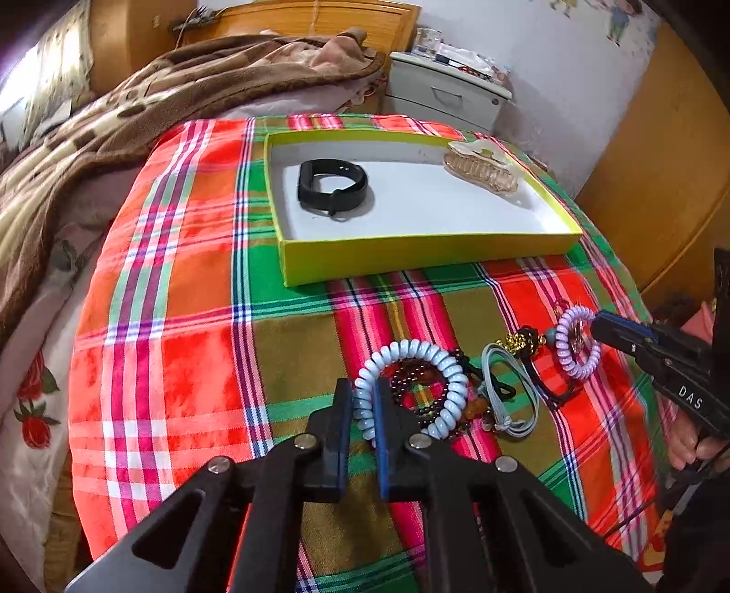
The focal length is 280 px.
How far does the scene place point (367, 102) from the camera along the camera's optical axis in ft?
2.399

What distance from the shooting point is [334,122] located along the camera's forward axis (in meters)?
0.289

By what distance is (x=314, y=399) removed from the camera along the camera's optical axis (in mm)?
124

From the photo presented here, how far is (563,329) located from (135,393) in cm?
25.2

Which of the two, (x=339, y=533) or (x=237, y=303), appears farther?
(x=237, y=303)

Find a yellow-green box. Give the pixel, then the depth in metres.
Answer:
[424, 249], 0.158 metres

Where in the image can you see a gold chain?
(518, 341)

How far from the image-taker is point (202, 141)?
0.759ft

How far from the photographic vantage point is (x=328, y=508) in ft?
0.324

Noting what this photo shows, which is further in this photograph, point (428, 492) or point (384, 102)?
point (384, 102)

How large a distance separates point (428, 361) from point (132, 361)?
15.6cm

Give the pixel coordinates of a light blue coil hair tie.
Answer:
(429, 361)

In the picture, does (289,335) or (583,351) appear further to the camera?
(583,351)

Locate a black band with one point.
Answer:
[332, 185]

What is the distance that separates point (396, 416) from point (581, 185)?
1602 millimetres

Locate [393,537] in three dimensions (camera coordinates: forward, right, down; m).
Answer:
(0.095, 0.014, 0.099)

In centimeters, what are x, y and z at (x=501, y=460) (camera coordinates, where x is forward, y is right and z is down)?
(6.7, 4.1, 4.3)

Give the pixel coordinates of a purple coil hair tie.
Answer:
[576,342]

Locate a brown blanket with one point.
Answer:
[137, 119]

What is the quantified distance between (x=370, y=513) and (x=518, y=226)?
264 mm

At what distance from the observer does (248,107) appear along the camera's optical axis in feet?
1.233

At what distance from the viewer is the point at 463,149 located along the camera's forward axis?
236 mm

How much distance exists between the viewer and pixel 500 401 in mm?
123
